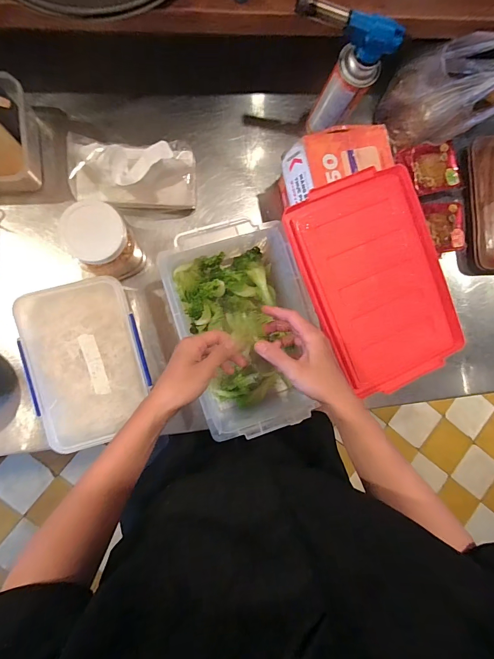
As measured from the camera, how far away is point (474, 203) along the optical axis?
2.325 ft

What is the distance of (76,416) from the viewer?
54.2 centimetres

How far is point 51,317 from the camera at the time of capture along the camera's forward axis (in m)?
0.541

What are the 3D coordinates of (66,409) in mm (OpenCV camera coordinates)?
(-284, 126, 537)

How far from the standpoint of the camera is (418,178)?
26.53 inches

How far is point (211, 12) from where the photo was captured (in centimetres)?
48.6

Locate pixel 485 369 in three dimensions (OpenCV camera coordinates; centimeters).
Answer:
(53.5, 8.9, 76.6)

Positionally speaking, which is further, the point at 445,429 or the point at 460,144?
the point at 445,429

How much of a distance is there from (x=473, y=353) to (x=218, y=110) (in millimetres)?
755

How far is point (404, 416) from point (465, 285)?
1132 mm

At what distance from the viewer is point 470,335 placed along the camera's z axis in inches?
30.49

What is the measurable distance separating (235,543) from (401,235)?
480 mm

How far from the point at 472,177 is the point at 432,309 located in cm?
37.7

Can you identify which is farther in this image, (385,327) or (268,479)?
(385,327)

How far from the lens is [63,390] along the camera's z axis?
538 millimetres

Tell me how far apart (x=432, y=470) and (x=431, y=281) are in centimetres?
154.2

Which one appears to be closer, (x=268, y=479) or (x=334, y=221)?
(x=268, y=479)

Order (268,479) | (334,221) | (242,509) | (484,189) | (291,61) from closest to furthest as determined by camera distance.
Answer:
(242,509) < (268,479) < (334,221) < (484,189) < (291,61)

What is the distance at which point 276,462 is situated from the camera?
46.4cm

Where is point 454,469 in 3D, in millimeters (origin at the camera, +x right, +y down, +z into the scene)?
(1042, 701, 1712)

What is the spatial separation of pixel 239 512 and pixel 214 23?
2.132 feet

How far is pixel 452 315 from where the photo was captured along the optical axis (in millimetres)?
549

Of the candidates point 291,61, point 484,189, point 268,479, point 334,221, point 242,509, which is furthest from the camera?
point 291,61
